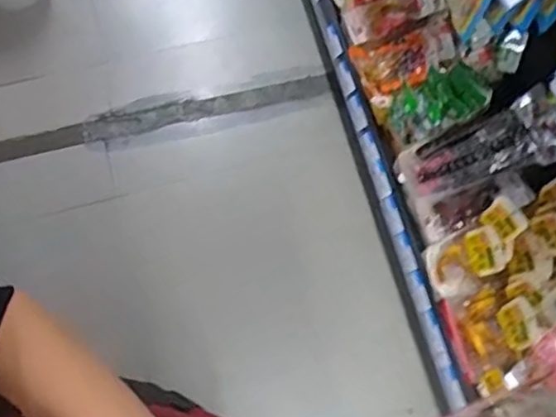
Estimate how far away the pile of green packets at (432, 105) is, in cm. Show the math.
Edges: (386, 127), (484, 79)
Actual span ≈ 20.7 cm
Apparent span = √((484 − 386)² + (127 − 79)²) = 109 px
Focal length ≈ 630 px
Distance from the camera = focal length × actual span ÷ apparent span = 630 × 20.7 ÷ 109 = 119.6 cm
